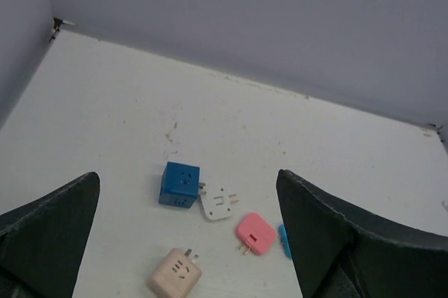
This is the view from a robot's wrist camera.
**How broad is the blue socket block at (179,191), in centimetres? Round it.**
About 6 cm

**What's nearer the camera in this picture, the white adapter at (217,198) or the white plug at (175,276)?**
The white plug

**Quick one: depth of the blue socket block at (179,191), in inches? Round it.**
About 20 in

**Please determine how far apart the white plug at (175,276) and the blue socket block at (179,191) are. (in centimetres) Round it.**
About 13 cm

